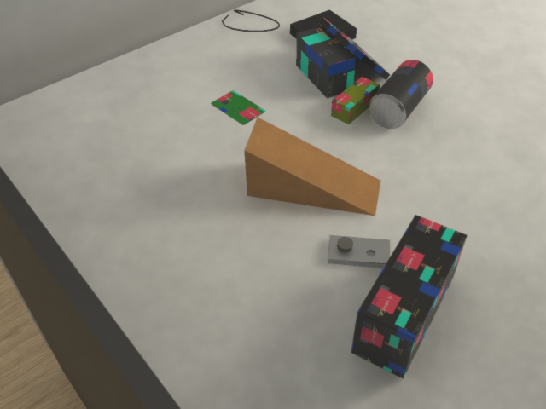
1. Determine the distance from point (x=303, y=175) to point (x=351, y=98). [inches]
8.6
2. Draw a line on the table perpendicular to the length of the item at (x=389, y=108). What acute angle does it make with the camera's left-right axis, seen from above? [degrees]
33
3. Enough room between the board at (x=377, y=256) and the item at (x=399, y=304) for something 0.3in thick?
Yes
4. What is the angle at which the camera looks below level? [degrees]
47
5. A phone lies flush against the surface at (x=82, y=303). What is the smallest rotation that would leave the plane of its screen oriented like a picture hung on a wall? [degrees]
90
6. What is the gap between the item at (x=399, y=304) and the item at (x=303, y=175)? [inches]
3.3
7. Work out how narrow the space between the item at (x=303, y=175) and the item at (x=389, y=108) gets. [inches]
4.6
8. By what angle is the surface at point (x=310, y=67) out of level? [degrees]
90
